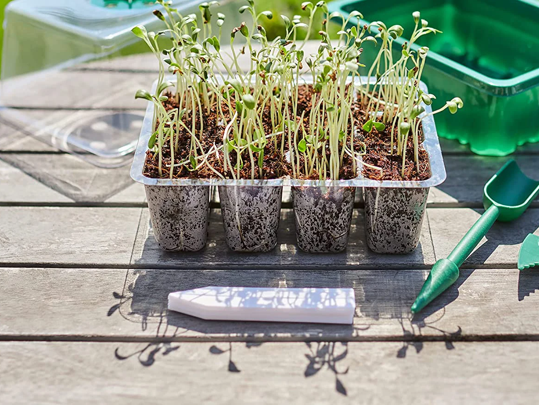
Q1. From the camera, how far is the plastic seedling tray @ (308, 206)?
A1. ~61.6 centimetres

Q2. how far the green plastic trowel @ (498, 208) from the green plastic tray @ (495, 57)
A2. ~21.0 centimetres

